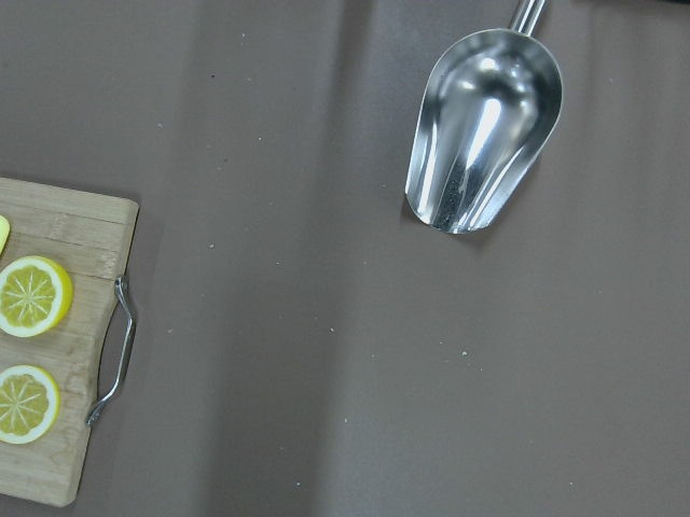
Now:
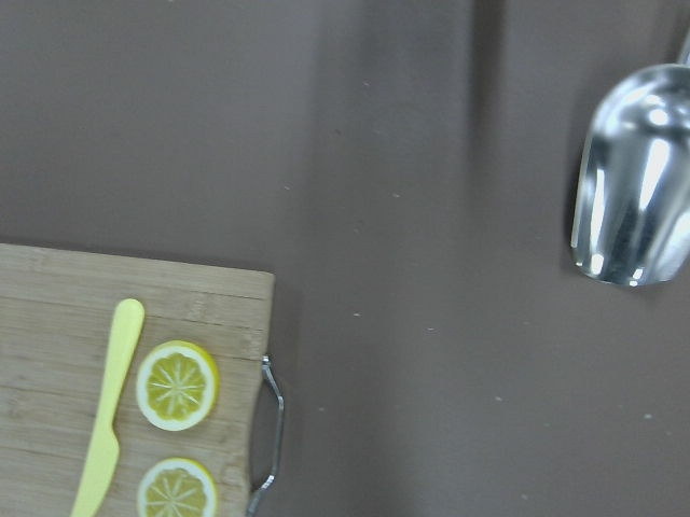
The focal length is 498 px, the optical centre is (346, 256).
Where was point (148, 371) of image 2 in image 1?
[4, 281]
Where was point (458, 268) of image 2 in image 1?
[309, 210]
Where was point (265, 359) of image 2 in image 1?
[119, 279]
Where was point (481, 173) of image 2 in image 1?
[339, 125]
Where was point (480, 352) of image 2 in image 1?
[321, 288]
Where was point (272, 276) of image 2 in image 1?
[134, 203]
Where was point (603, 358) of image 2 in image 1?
[430, 300]
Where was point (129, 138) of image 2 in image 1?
[18, 67]
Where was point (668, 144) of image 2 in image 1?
[500, 105]
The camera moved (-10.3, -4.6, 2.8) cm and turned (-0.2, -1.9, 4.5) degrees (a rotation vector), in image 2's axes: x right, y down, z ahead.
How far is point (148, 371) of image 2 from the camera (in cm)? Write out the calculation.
In image 1: (4, 281)
Lens distortion: small
Corrected for the turn = (4, 281) rotated by (0.2, 1.9, -4.5) degrees = (31, 304)
Shift in x = 31 − 148 = -117 px
Pixels from centre = 31 − 346 = -315 px
Depth = (focal length × move right − pixels from centre × move ahead) / shift = (498 × (-10.3) − (-315) × 2.8) / (-117) = (-5129.4 − (-882)) / (-117) = -4247.4 / (-117) = 36.3 cm
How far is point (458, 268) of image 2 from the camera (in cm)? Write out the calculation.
In image 1: (309, 210)
Lens distortion: small
Corrected for the turn = (309, 210) rotated by (0.2, 1.9, -4.5) degrees = (322, 211)
Shift in x = 322 − 458 = -136 px
Pixels from centre = 322 − 346 = -24 px
Depth = (focal length × move right − pixels from centre × move ahead) / shift = (498 × (-10.3) − (-24) × 2.8) / (-136) = (-5129.4 − (-67.2)) / (-136) = -5062.2 / (-136) = 37.2 cm
